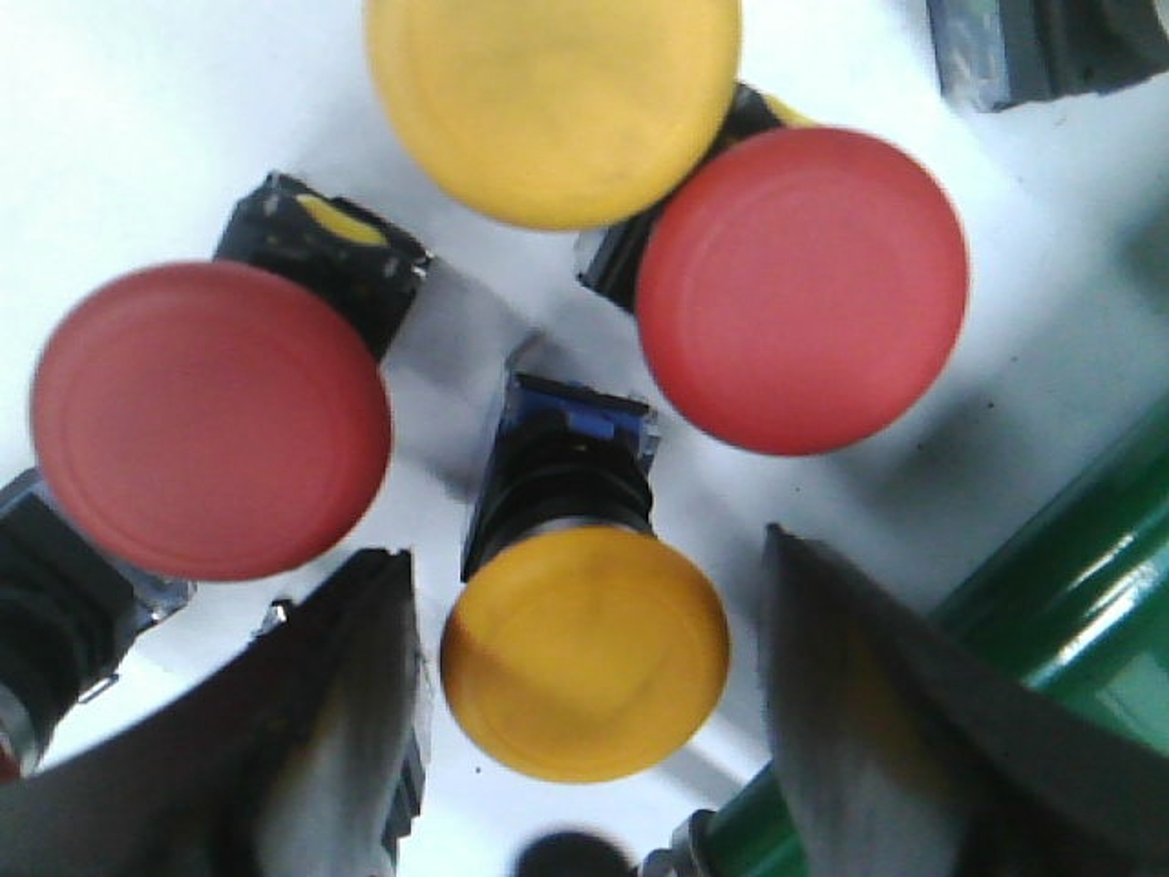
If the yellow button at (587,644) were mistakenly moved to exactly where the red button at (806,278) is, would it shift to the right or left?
right

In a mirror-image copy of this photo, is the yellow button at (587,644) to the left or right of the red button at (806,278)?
right

